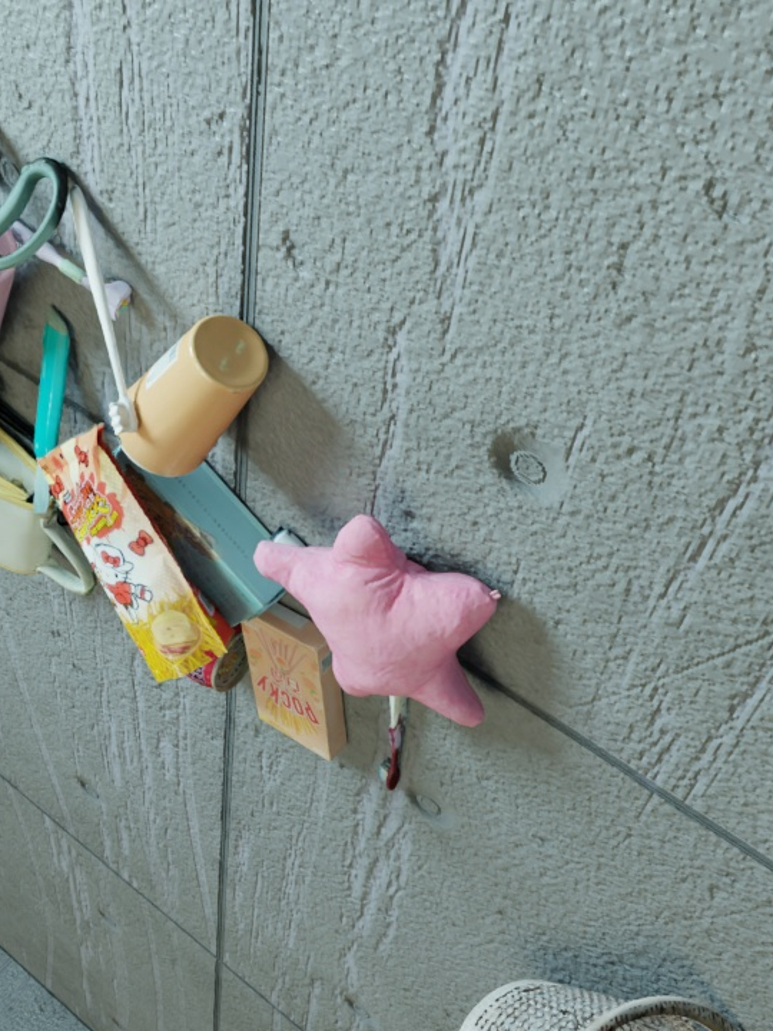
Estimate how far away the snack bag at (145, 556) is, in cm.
105.1
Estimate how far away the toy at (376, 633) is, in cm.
93.2
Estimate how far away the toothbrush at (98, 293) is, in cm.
92.6
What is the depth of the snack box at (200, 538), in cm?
105.9
